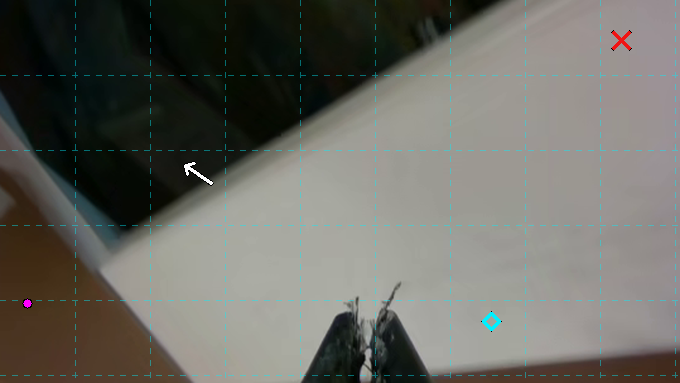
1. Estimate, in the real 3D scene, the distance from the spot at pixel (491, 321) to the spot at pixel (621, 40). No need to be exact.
approx. 320 mm
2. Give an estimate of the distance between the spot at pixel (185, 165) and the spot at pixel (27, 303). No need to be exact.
approx. 382 mm
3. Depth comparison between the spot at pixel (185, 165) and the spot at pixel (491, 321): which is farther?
the spot at pixel (185, 165)
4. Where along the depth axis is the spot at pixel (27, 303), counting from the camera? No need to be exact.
approx. 749 mm
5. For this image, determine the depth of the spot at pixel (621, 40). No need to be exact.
approx. 304 mm
